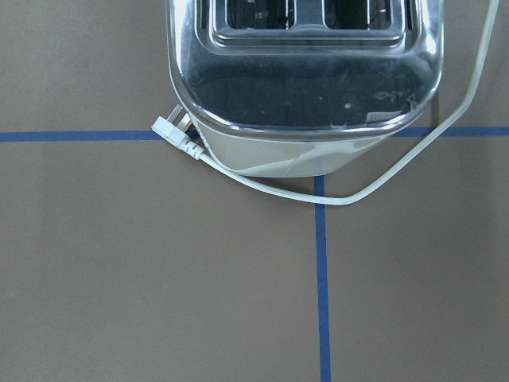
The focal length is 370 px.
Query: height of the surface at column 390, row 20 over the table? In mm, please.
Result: 185
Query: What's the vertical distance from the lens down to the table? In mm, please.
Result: 381
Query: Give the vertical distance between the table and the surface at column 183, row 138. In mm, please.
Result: 26
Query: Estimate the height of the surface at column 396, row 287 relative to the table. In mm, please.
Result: 0
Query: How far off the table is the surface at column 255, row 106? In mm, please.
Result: 188
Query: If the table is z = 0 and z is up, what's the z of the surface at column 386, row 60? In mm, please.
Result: 188
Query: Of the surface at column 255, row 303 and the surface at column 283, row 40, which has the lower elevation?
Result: surface at column 255, row 303
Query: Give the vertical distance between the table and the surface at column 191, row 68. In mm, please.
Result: 188
